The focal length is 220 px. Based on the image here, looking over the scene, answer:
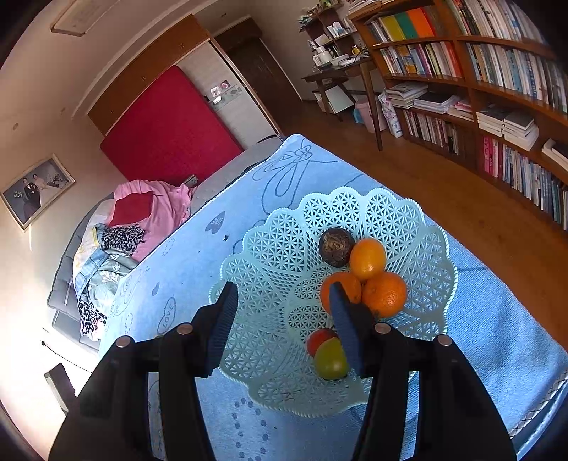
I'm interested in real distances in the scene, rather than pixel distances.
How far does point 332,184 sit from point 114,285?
3.959ft

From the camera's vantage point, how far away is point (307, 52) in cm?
250.9

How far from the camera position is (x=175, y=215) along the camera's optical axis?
1738 mm

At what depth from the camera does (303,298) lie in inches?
8.58

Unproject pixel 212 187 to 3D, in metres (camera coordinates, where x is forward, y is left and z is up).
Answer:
(1.947, 0.649, 0.422)

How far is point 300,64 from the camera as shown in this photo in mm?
3114

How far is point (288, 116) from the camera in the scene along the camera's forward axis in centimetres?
410.3

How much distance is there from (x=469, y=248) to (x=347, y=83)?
2419mm

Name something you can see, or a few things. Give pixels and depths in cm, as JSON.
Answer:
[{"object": "dark brown fruit", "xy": [335, 246], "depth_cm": 21.2}, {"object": "basket", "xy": [269, 255], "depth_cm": 25.0}, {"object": "yellow-green fruit", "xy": [330, 360], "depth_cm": 12.7}, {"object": "wooden floor", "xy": [443, 184], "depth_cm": 102.5}]

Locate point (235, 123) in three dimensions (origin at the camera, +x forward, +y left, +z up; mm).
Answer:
(2958, 692, 1650)

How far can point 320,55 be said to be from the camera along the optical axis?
159.7cm

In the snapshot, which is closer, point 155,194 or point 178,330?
point 178,330

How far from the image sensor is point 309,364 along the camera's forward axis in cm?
15.9

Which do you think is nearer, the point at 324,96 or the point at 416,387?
the point at 416,387

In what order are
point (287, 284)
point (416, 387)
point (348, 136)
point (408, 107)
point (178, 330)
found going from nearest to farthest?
point (178, 330), point (416, 387), point (287, 284), point (408, 107), point (348, 136)

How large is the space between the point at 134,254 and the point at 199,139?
7.036 feet

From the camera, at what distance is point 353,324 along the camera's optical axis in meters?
0.081

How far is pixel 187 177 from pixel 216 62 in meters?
1.834
